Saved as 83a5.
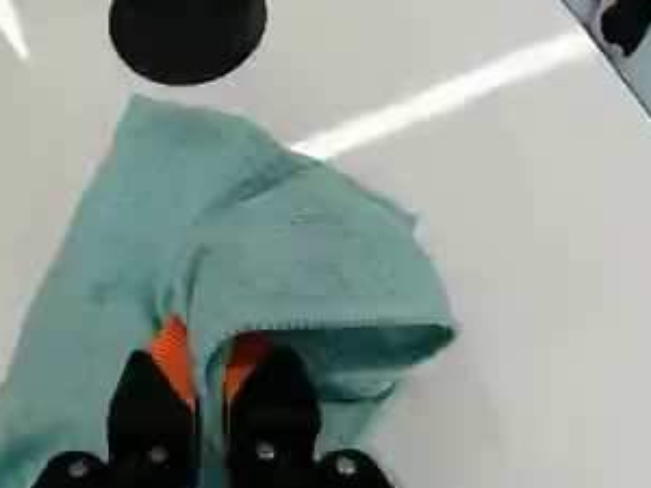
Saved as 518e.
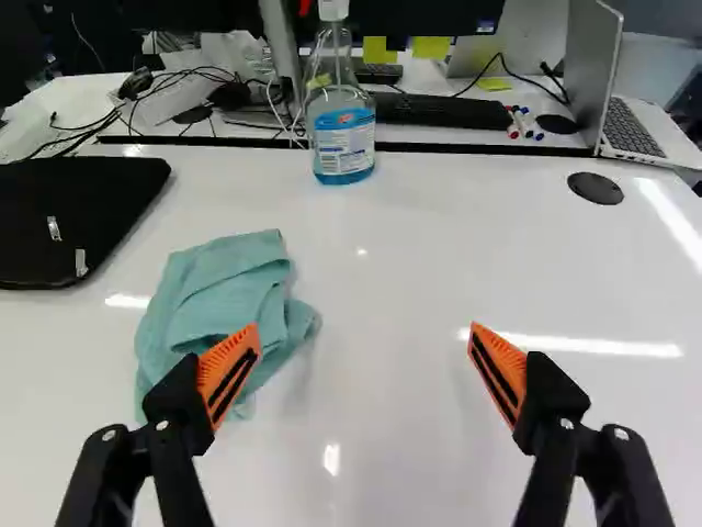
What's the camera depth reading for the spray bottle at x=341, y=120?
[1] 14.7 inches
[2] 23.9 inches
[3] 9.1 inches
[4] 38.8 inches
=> 1
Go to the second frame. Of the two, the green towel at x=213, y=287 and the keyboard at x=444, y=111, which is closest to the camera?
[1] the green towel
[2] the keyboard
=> 1
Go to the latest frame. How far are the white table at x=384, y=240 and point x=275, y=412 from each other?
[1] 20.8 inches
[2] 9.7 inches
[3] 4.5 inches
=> 2
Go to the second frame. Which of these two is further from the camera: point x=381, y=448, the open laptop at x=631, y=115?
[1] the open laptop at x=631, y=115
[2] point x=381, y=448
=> 1
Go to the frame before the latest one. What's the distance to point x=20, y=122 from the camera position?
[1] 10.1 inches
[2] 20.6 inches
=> 1
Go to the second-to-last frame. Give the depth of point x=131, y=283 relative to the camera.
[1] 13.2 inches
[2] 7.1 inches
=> 2
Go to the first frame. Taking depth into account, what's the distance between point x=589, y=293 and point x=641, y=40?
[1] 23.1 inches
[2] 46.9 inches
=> 2
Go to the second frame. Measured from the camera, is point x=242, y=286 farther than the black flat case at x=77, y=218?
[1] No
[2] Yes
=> 1
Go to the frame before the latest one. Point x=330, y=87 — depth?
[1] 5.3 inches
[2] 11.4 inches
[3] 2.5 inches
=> 2
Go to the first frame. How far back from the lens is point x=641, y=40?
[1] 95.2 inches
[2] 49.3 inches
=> 2
